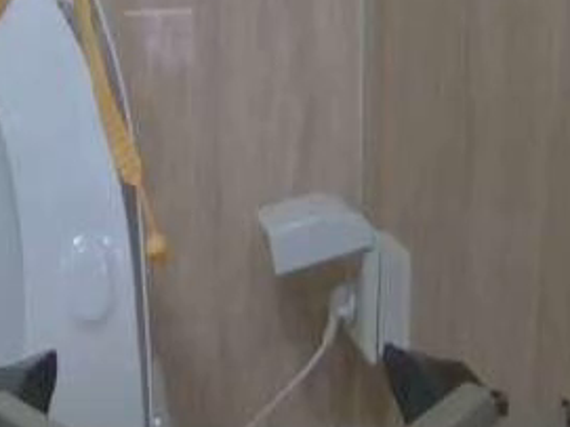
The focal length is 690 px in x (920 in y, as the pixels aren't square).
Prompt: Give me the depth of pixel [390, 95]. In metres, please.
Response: 0.699 metres

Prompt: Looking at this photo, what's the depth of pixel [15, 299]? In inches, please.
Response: 17.3 inches

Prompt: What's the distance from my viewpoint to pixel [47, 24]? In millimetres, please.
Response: 423 millimetres

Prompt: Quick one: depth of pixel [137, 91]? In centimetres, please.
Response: 71.3 centimetres

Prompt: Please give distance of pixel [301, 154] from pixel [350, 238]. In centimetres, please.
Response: 13.7 centimetres

